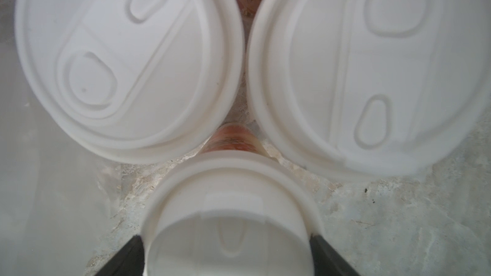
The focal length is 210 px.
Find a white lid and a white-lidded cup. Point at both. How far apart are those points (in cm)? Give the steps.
White lid: at (129, 34), depth ≈ 7.2 cm
White-lidded cup: at (232, 215), depth ≈ 7.3 cm
Offset in the image plane ≈ 6.9 cm
Depth offset = 7.3 − 7.2 = 0.1 cm
Total distance = √(offset in the image plane² + depth offset²) = √(6.9² + 0.1²) = 6.9 cm
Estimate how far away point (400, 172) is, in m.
0.078
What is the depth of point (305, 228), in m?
0.089
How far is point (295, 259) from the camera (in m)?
0.077
